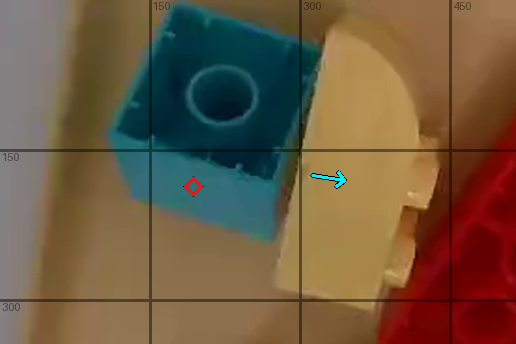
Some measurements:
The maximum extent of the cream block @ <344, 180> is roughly 4.6 cm.
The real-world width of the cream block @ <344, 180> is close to 2.4 cm.
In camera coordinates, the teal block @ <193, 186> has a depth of 13.9 cm.
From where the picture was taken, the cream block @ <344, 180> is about 13.0 cm away.
